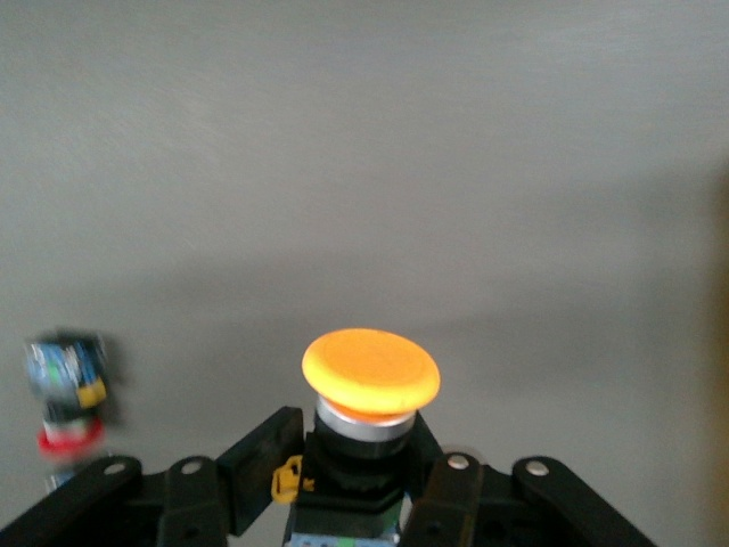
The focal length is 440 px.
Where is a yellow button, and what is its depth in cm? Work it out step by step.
Position in the image: (370, 370)
Edge pixels: (302, 363), (439, 380)
Span in pixels = sqrt((439 - 302)^2 + (380 - 363)^2) = 138 px
Physical span ≈ 3.8 cm
Distance = focal length * physical span / span in pixels = 440 * 3.8 / 138 = 12.1 cm
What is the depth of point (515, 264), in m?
0.274
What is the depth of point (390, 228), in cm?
27.4
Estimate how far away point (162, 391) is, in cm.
32.1
